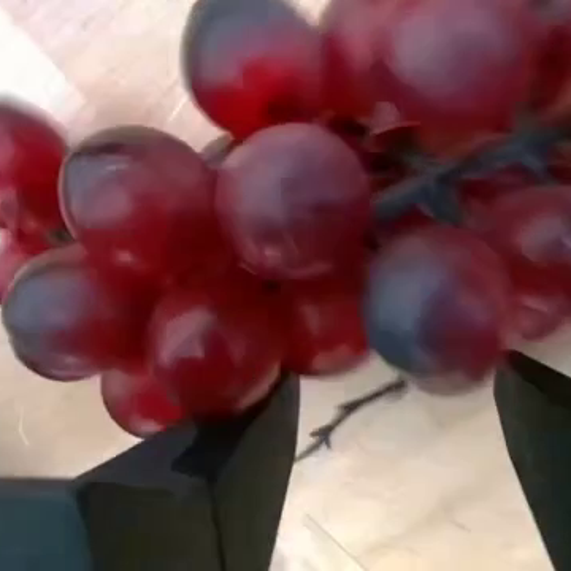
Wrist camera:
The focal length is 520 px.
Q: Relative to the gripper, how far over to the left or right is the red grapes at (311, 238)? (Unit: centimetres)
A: left: 1.5
